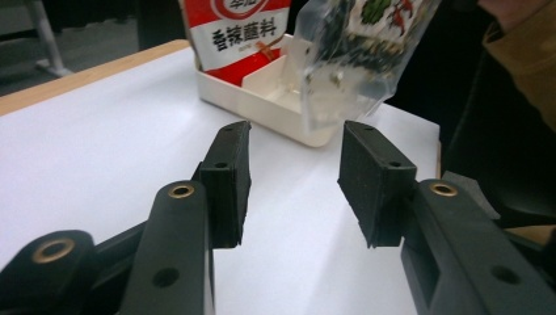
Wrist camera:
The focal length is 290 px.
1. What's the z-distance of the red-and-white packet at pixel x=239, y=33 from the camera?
15.8 in
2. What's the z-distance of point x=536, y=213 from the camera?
13.8 in
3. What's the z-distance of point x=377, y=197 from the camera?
3.3 in
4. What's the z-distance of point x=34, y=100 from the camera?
15.0 in
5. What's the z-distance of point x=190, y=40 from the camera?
14.4 in
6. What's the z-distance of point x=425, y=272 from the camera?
2.8 in
